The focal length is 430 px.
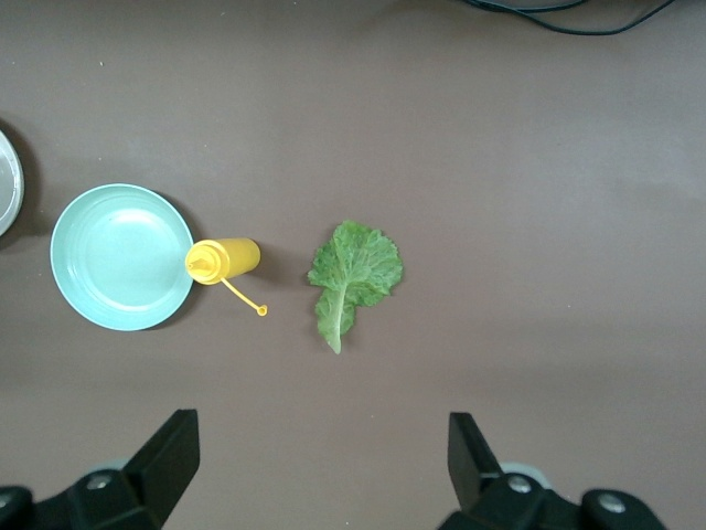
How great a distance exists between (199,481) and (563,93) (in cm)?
74.8

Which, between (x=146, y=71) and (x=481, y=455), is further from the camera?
(x=146, y=71)

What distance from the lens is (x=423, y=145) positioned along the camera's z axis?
1.874 feet

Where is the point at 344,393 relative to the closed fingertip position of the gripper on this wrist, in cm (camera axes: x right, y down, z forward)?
(-0.5, 12.0, 44.3)

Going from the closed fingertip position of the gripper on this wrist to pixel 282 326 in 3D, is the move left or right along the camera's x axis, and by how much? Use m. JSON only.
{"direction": "left", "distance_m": 0.091}

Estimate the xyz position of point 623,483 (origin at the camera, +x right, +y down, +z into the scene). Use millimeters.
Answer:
(386, 311, 609)

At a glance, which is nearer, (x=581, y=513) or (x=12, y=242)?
(x=581, y=513)

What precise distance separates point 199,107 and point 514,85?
1.386ft

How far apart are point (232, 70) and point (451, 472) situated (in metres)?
0.575

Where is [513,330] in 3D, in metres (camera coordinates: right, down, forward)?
(0.219, 0.089, 0.592)

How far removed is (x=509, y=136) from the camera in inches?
22.31

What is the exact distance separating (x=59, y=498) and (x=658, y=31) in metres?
0.738

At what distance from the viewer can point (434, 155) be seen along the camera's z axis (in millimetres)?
572

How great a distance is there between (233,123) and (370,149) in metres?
0.188

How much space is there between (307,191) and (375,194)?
3.66 inches

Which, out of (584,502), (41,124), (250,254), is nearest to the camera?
(584,502)

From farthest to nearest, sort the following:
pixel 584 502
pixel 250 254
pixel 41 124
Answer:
pixel 41 124 → pixel 250 254 → pixel 584 502

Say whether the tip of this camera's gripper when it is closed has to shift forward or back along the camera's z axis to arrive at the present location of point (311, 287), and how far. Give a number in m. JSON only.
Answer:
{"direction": "forward", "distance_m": 0.431}

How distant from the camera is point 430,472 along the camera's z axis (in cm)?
61.5

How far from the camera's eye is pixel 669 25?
0.548 m

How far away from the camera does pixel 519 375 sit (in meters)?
0.598

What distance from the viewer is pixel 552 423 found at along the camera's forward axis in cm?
60.3

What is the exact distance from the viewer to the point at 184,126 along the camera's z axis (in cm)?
57.7

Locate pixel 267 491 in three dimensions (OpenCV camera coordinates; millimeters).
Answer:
(-130, 331, 625)

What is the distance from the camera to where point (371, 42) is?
0.560 meters

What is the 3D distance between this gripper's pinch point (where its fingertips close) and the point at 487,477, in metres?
0.069
